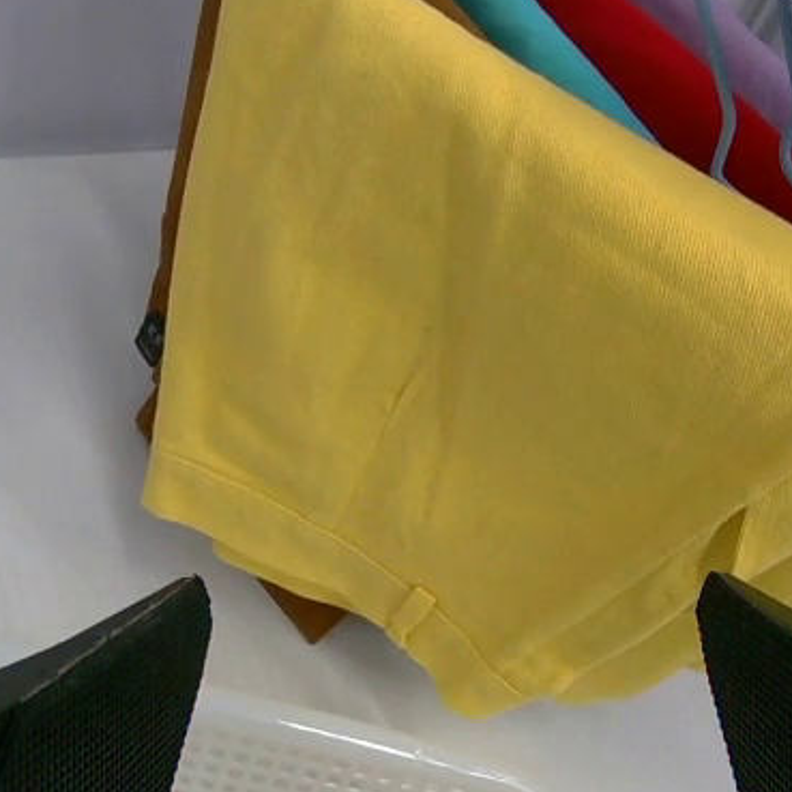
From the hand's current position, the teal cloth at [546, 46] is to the right.
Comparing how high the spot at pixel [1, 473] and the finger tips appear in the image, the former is higher.
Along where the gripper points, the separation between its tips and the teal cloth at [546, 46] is 285 mm.
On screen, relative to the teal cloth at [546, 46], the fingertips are lower.
